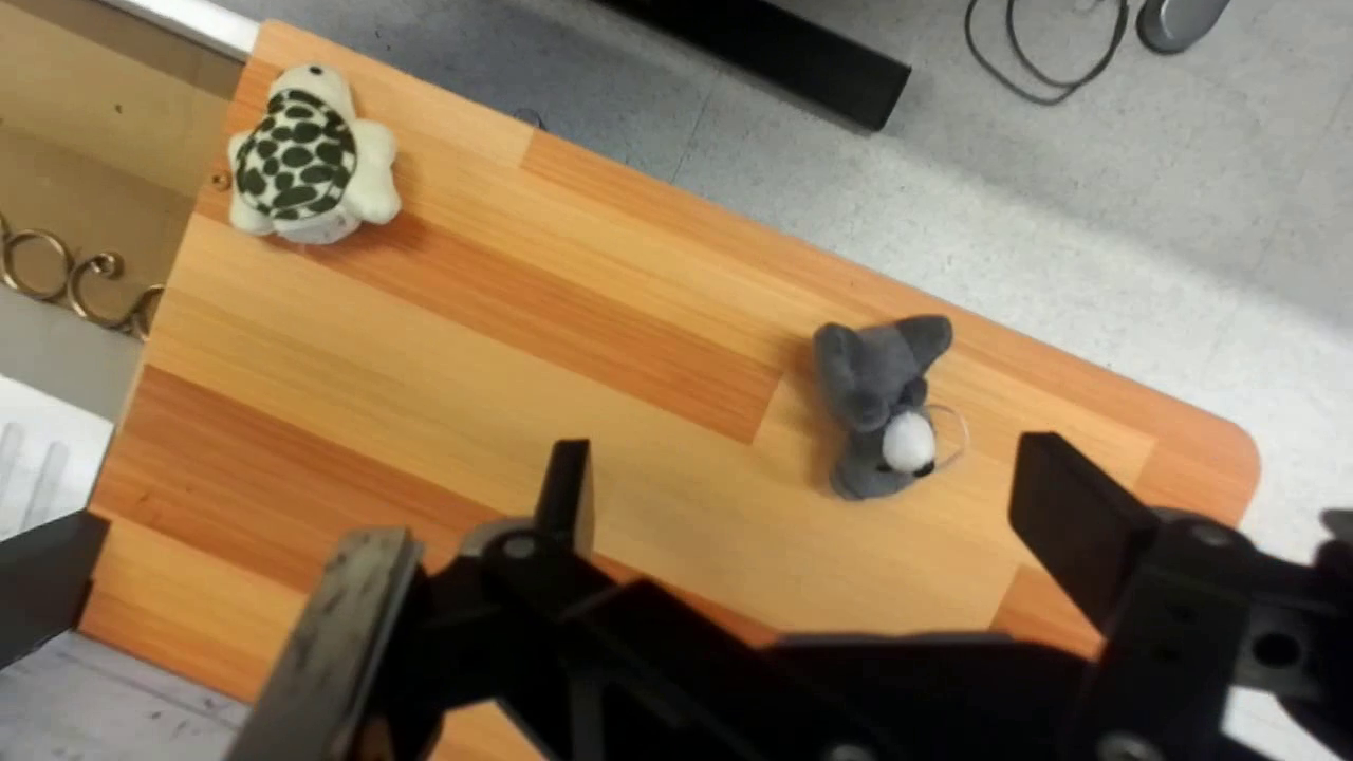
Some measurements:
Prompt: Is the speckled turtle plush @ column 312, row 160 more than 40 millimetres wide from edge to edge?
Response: Yes

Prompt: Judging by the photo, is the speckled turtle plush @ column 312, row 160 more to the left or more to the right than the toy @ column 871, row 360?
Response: Left

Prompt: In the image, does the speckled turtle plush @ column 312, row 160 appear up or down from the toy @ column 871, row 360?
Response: Up

